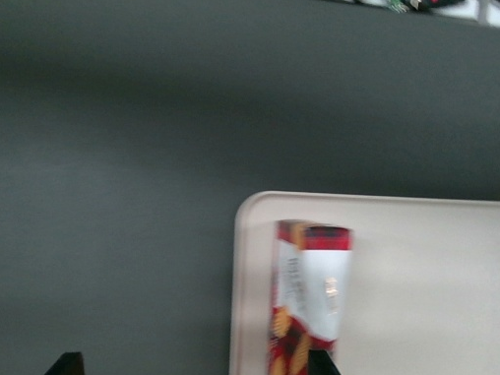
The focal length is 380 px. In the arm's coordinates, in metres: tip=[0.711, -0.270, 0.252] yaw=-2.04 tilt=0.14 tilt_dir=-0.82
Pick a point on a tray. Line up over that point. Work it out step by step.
Tray: pixel (436, 338)
Spot straight below the gripper: (198, 273)
Offset right in the image ≈ 0.267 m
Offset up in the image ≈ -0.080 m
Image right, in the arm's axes = (cos(yaw), sin(yaw)) = (cos(-2.04), sin(-2.04)) = (-0.452, -0.892)
Image up, in the arm's axes = (-sin(yaw), cos(yaw)) = (0.892, -0.452)
Move = offset right * image right + offset up * image up = 0.267 * (-0.452, -0.892) + (-0.080) * (0.892, -0.452) = (-0.192, -0.202) m
Goal = tip + move = (0.711, -0.270) + (-0.192, -0.202) = (0.519, -0.472) m
Length of the move = sqrt((-0.192)^2 + (-0.202)^2) = 0.279 m
Lined up to begin with (within 0.02 m)? 0.279 >= 0.02, so no
